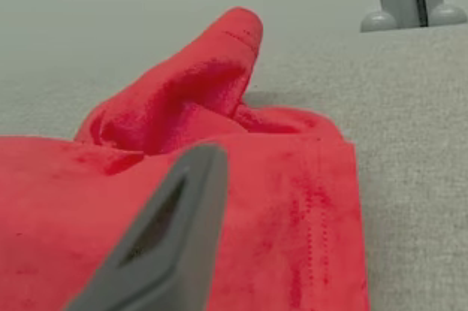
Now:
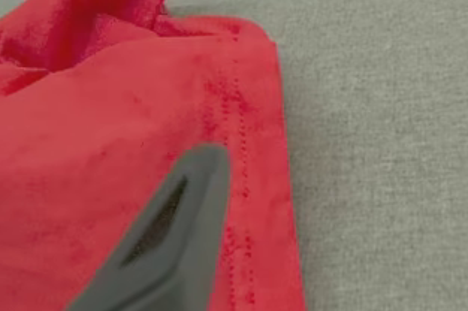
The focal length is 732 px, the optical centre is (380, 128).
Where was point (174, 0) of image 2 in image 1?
[249, 90]
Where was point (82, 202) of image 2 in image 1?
hidden
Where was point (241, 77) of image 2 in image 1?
[323, 174]
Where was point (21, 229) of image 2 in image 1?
hidden
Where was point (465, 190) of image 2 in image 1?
out of view
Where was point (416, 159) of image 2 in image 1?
out of view
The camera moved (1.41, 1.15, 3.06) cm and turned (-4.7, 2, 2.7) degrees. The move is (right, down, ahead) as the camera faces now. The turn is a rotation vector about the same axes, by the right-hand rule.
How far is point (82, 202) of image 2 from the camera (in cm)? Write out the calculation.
Match in image 1: hidden, so can't triangulate
Estimated depth: about 18.3 cm
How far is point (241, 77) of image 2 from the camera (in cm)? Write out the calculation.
Match in image 1: (323, 174)
Lens distortion: small
Corrected for the turn = (323, 174) rotated by (4.7, -2, -2.7) degrees = (298, 117)
Parallax in x = 298 - 241 = 57 px
Pixels from centre = 298 - 380 = -82 px
Depth = (focal length * move right - pixels from centre * move ahead) / parallax = (732 * 1.41 - (-82) * 3.06) / 57 = (1032.12 - (-250.92)) / 57 = 1283.04 / 57 = 22.5 cm
